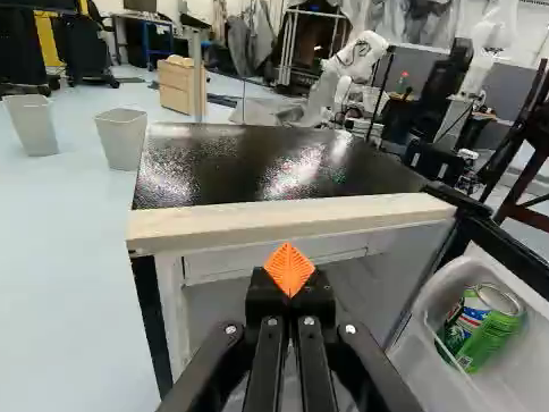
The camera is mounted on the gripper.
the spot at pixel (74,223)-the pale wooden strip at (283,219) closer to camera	The pale wooden strip at (283,219).
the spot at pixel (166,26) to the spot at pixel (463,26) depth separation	1.8m.
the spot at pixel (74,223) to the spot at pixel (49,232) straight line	0.1m.
